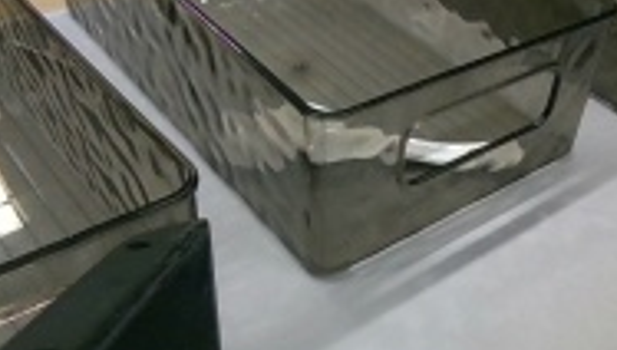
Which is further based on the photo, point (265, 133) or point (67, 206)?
point (67, 206)

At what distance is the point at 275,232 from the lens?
289mm

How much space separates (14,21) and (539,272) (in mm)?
228

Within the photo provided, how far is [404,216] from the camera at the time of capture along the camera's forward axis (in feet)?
0.912

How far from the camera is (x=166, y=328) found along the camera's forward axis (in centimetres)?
8.0

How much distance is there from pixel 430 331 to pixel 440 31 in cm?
19.4

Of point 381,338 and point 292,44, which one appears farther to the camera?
point 292,44

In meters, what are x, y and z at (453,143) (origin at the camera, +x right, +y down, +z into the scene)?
(0.069, -0.015, 0.332)

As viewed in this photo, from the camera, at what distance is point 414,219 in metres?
0.283

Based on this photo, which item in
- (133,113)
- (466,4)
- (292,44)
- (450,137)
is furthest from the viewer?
(292,44)

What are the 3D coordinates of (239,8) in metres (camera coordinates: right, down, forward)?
(-0.038, -0.097, 0.436)

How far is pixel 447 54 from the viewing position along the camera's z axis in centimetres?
39.2

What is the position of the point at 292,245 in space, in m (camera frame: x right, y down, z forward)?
(-0.005, 0.027, 0.279)

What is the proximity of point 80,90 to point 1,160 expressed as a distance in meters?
0.086

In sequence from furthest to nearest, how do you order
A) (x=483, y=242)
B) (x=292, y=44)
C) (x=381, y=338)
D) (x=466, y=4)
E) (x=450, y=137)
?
(x=292, y=44) > (x=466, y=4) > (x=450, y=137) > (x=483, y=242) > (x=381, y=338)

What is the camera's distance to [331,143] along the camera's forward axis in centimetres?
23.4

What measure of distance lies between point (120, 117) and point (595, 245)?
0.190 metres

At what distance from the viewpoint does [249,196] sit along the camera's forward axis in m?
0.300

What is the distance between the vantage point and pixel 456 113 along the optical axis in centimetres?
35.3

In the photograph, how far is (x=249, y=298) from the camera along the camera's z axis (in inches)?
10.58

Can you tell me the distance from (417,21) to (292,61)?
0.076 metres

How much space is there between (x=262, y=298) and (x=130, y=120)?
0.269ft

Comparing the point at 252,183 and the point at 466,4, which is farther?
the point at 466,4
